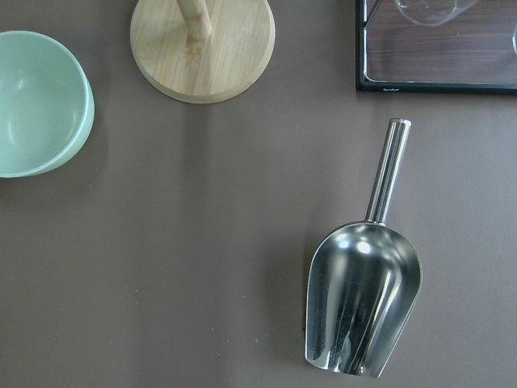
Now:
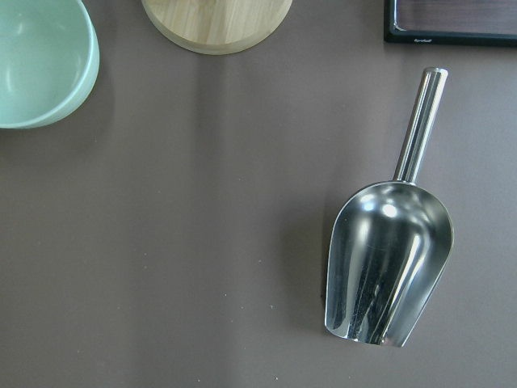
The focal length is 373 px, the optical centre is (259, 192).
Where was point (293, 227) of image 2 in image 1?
[275, 263]
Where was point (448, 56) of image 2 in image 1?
[416, 102]
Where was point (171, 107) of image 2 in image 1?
[161, 153]
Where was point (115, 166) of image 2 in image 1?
[109, 208]
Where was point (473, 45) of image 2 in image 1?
[438, 92]
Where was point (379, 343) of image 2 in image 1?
[357, 373]
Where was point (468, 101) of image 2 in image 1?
[435, 143]
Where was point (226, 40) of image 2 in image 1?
[211, 91]
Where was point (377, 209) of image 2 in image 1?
[352, 246]
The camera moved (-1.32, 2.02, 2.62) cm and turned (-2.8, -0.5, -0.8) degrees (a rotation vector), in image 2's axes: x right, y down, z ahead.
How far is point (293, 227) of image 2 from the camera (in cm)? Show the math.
Same point in image 1: (275, 263)
Lens distortion: small
Corrected for the turn = (275, 263) rotated by (2.8, 0.5, 0.8) degrees = (277, 245)
Disparity in y = 245 - 227 = 18 px
Pixels from centre = 245 - 192 = 53 px
Depth = (focal length * move down - pixels from centre * move ahead) / disparity = (373 * 2.02 - 53 * 2.62) / 18 = (753.46 - 138.86) / 18 = 614.6 / 18 = 34.1 cm
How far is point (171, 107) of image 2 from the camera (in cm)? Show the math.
Same point in image 1: (161, 153)
Lens distortion: small
Corrected for the turn = (161, 153) rotated by (2.8, 0.5, 0.8) degrees = (165, 133)
Disparity in y = 133 - 107 = 26 px
Pixels from centre = 133 - 192 = -59 px
Depth = (focal length * move down - pixels from centre * move ahead) / disparity = (373 * 2.02 - (-59) * 2.62) / 26 = (753.46 - (-154.58)) / 26 = 908.04 / 26 = 34.9 cm
